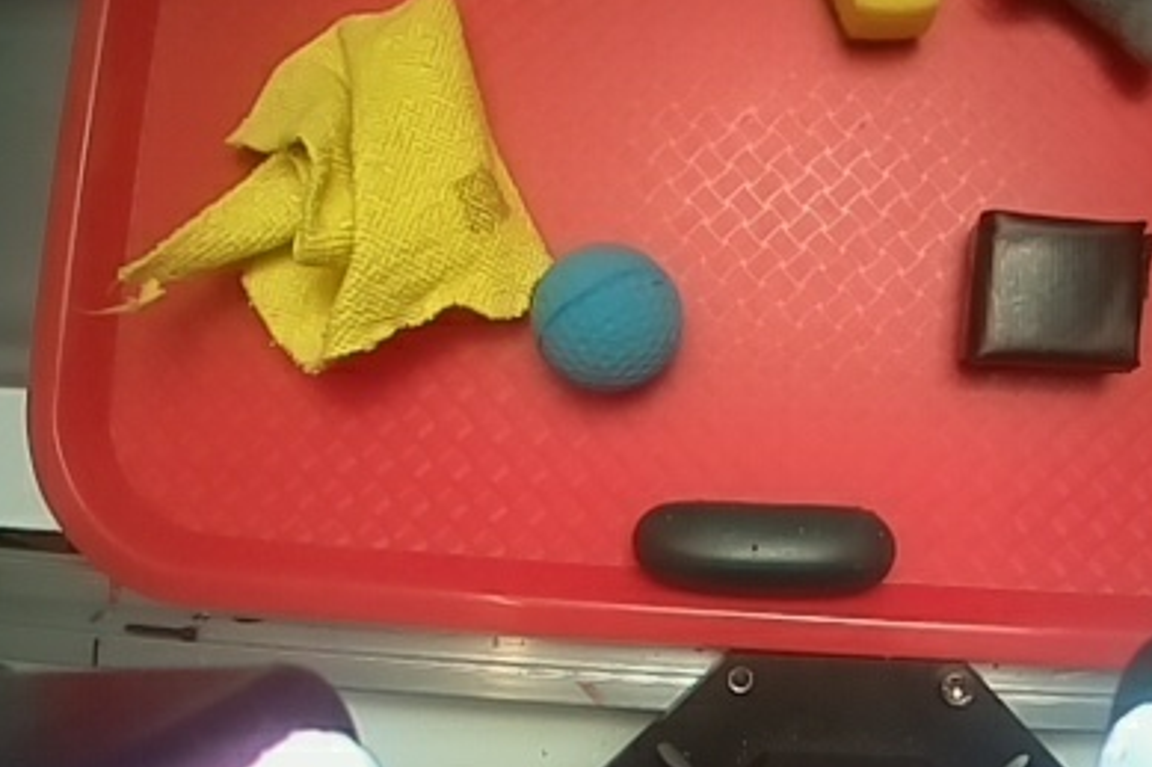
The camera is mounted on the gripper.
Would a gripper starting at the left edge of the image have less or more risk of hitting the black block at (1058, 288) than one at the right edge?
less
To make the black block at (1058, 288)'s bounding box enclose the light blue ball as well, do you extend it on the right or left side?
left
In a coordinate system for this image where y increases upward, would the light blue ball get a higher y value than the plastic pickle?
yes
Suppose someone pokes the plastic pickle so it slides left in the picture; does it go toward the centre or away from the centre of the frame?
toward the centre
